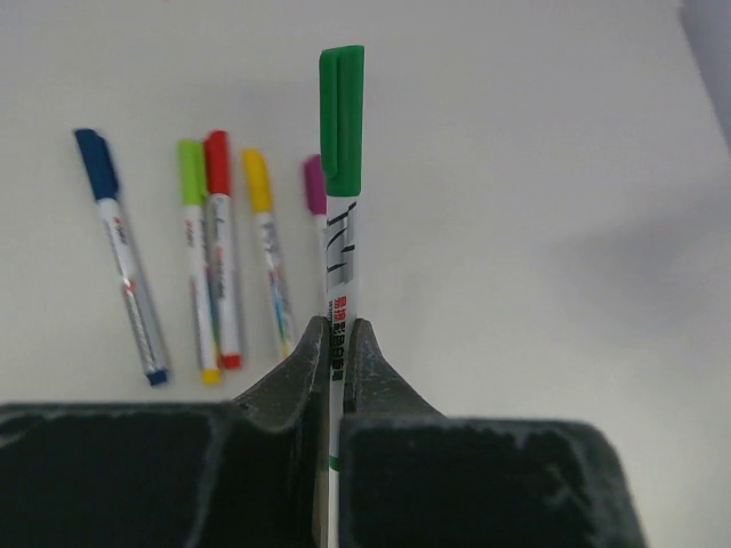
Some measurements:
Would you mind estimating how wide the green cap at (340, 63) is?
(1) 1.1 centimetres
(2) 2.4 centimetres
(1)
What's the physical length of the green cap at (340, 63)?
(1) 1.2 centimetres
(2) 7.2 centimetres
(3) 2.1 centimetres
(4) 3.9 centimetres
(4)
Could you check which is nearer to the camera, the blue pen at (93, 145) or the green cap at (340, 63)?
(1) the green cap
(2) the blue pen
(1)
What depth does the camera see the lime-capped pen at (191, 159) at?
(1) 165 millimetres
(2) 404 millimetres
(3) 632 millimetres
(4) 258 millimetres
(4)
